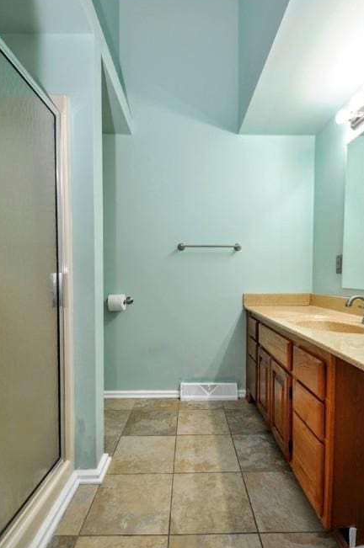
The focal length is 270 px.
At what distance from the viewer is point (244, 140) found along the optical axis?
6.92ft

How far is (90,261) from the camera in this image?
4.13ft

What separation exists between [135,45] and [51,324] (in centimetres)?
215

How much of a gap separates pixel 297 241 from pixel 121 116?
1.55 metres

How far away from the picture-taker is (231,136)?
2.11 metres

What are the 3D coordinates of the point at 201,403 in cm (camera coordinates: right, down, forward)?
(15, 98, 199)

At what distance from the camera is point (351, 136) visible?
1.64m

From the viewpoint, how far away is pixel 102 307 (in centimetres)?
138

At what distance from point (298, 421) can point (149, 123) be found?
2.17 metres

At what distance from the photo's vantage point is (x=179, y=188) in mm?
2111

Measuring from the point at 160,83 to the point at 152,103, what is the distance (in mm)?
158

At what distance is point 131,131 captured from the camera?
6.86 feet

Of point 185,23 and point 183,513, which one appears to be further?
point 185,23

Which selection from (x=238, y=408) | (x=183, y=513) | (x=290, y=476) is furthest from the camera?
(x=238, y=408)

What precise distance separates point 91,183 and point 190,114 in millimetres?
1264

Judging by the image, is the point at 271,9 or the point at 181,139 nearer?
the point at 271,9

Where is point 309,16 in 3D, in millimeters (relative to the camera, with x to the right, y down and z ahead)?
(520, -1041, 1124)

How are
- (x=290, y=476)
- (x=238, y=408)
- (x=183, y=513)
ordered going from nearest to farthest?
1. (x=183, y=513)
2. (x=290, y=476)
3. (x=238, y=408)

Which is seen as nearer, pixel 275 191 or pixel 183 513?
pixel 183 513

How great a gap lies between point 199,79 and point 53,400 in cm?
233

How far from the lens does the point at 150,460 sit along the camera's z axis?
1366mm

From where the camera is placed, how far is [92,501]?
3.65 feet

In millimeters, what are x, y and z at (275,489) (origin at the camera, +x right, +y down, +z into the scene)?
(419, 962, 1139)
